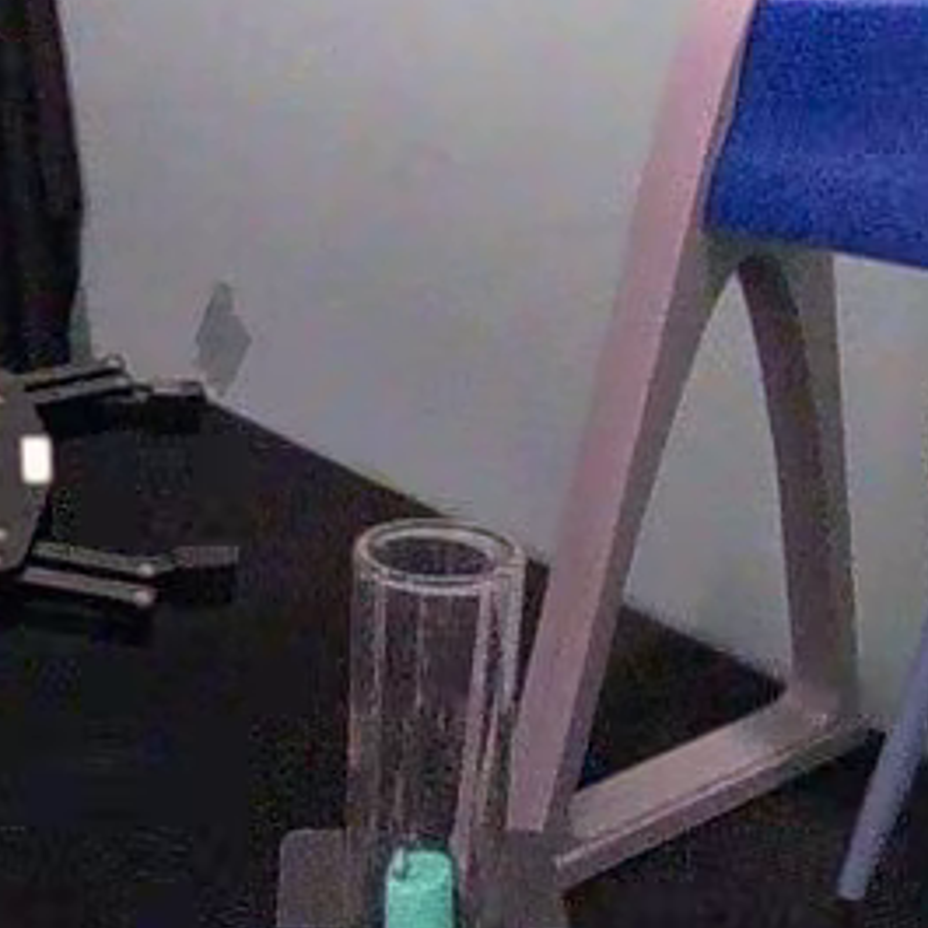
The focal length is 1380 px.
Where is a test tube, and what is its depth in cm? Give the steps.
Location: (411, 695)
Endpoints: (347, 833), (501, 839)
Apparent size = √((501 - 347)² + (839 - 833)²) = 154 px
Real size ≈ 1.6 cm
Depth = focal length · real size / apparent size = 1380 · 1.6 / 154 = 14.3 cm
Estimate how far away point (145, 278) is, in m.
0.965
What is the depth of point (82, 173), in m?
1.008
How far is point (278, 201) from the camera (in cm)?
80.5
